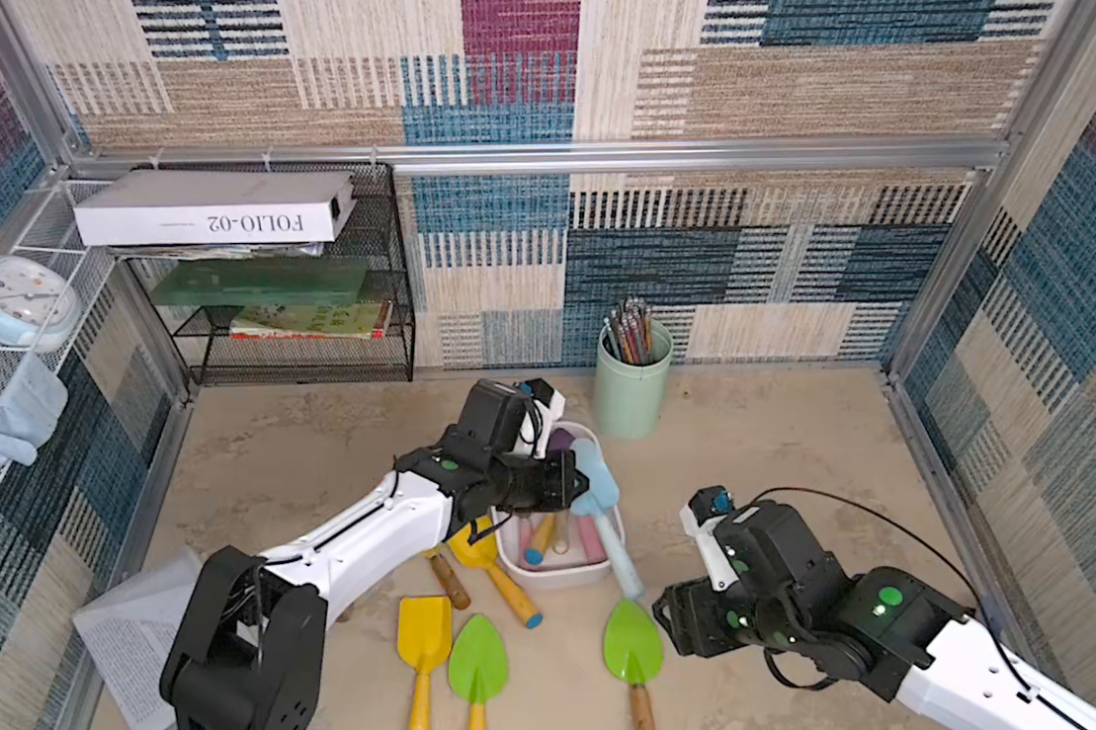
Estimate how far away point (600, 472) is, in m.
0.90
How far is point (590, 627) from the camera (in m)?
0.95
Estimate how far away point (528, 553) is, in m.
0.96
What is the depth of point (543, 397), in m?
0.84
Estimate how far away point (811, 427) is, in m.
1.16
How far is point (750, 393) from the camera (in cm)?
120.9
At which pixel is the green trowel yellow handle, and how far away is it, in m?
(478, 665), 0.918 m
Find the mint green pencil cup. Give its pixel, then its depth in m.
(628, 396), 1.090 m
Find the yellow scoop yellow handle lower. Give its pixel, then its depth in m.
(424, 624), 0.935 m
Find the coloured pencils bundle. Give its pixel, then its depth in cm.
(629, 325), 104.7 cm
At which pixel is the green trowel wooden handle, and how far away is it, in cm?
(632, 648), 93.2 cm
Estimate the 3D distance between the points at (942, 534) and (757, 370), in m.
0.37
